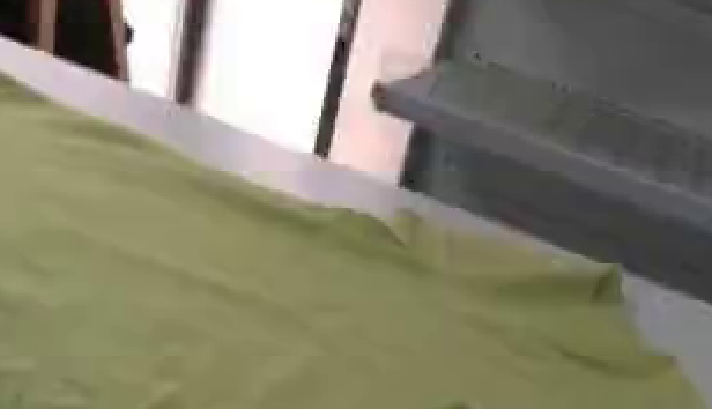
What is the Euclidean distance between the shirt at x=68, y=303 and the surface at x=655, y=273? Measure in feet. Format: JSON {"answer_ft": 4.0}
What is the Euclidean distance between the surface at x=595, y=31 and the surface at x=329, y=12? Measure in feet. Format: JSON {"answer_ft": 2.1}
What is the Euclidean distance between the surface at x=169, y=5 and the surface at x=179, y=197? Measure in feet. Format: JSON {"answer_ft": 5.3}
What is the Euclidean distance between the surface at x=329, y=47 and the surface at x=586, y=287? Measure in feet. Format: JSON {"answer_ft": 4.6}
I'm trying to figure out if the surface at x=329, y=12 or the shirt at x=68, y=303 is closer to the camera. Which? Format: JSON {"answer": "shirt at x=68, y=303"}
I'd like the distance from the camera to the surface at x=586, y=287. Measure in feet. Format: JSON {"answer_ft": 1.5}
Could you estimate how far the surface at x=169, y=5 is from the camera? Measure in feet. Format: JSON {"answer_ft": 6.5}
